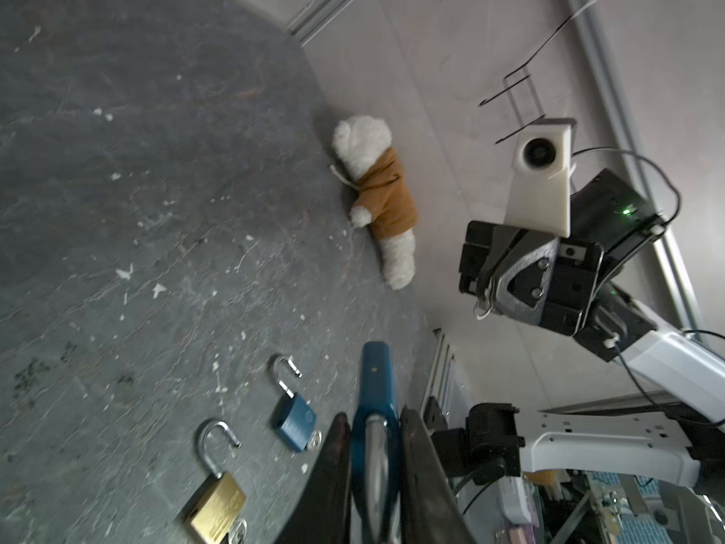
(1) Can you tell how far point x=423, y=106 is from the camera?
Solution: 63.3 centimeters.
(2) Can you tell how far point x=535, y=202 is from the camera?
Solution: 22.7 centimeters.
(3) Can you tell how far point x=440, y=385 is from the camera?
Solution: 65.6 centimeters.
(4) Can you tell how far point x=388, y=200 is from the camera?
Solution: 56.8 centimeters.
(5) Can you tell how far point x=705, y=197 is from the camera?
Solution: 50.4 centimeters.
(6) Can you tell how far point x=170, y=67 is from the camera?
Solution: 32.4 centimeters.
